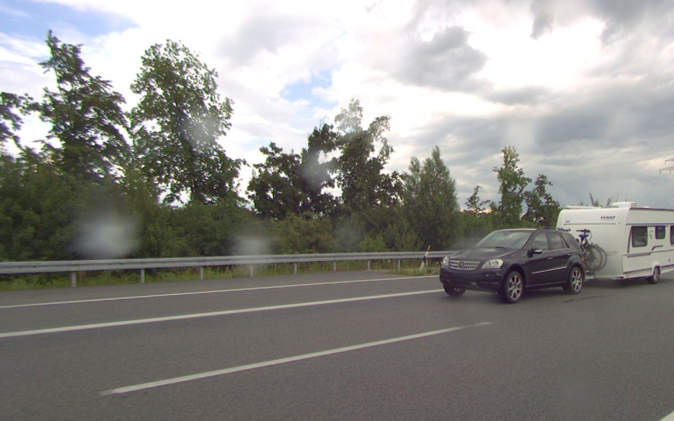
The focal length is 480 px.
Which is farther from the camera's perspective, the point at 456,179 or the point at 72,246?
the point at 456,179

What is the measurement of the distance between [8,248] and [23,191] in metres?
1.87

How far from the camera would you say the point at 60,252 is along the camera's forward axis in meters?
17.2

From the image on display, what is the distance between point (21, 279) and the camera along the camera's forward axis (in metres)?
14.5

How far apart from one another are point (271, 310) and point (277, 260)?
10.0 metres

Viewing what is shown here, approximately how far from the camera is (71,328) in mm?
7810

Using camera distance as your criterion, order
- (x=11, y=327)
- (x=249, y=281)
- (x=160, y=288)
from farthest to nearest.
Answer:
(x=249, y=281), (x=160, y=288), (x=11, y=327)

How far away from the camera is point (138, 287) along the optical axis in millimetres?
14225

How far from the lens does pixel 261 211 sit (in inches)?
1181

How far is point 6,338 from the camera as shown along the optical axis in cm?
722

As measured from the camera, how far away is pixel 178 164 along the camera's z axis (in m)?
28.8

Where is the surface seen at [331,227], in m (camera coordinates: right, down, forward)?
(-0.25, 0.95, 28.93)

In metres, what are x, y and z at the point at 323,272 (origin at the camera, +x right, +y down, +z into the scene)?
(-0.52, 2.44, 19.71)

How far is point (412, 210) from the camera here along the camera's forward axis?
2768 centimetres

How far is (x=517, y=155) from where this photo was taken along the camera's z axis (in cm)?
4623

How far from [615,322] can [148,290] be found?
452 inches

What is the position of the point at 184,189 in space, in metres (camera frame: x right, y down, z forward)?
(-10.32, -1.35, 33.88)

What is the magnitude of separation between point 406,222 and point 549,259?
13338 millimetres

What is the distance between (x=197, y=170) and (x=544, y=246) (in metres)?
23.3

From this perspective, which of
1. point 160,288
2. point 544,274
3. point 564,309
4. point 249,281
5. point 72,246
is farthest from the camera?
point 72,246

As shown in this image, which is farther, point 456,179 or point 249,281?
point 456,179

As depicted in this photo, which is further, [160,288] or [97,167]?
[97,167]

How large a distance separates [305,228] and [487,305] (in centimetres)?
1425
